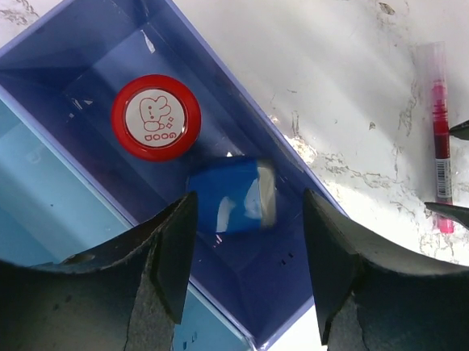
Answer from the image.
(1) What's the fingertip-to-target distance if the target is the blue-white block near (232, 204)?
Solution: 28 millimeters
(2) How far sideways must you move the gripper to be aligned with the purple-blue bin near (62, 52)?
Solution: left: 87 millimeters
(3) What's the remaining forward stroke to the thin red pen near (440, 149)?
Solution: 71 millimeters
